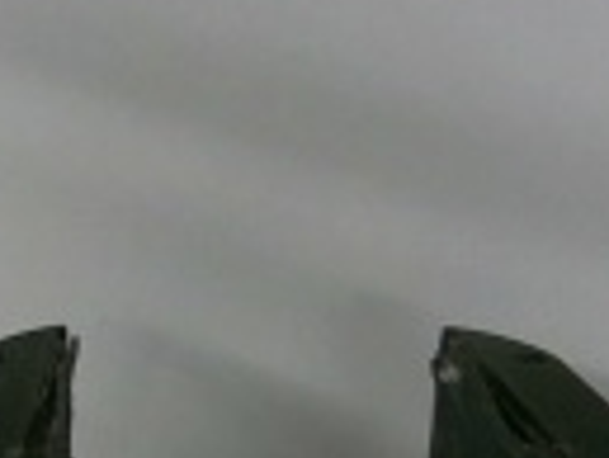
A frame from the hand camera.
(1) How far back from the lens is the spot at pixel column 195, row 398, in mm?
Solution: 136 millimetres
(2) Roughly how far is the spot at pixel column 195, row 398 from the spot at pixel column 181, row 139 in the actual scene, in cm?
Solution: 4 centimetres
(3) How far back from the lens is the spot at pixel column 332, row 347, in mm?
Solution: 138 millimetres
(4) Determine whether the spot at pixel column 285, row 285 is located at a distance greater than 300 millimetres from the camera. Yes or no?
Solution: no
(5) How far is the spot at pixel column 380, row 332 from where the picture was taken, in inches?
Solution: 5 inches
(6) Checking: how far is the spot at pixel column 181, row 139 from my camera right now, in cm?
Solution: 15 centimetres
